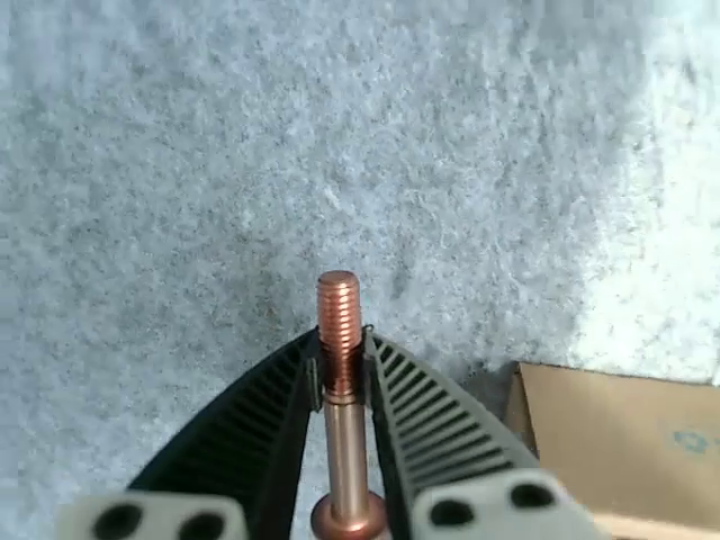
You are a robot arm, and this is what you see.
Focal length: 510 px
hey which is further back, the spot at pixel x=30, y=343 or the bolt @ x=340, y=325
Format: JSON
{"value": "spot at pixel x=30, y=343"}
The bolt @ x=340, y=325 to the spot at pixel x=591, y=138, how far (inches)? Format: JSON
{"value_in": 3.1}
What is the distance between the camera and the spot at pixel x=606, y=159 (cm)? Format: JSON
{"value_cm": 12.8}
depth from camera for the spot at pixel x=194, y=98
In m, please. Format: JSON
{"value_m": 0.142}
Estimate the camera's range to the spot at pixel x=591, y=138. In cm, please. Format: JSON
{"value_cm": 12.7}
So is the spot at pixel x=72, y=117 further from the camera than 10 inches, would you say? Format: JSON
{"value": false}
